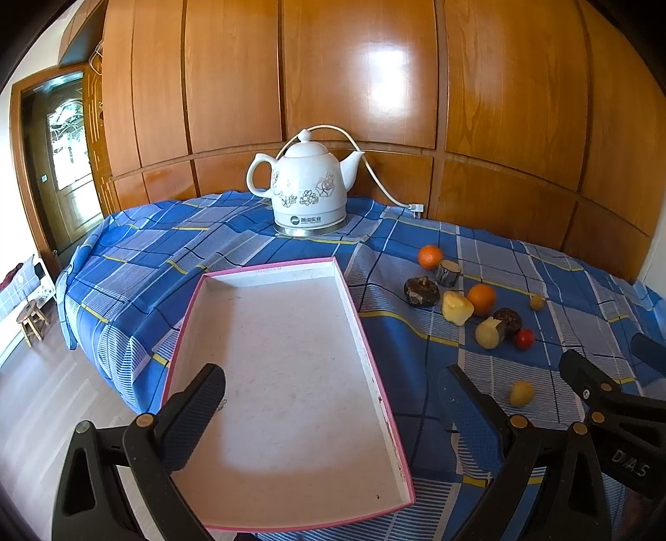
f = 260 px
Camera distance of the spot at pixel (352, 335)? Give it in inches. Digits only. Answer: 10.6
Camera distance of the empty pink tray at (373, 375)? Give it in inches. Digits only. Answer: 7.9
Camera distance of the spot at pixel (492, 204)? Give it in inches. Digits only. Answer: 19.2
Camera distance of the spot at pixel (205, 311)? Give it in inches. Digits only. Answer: 11.7
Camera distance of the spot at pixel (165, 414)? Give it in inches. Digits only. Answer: 2.5
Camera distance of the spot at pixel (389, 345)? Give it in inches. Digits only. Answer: 9.7
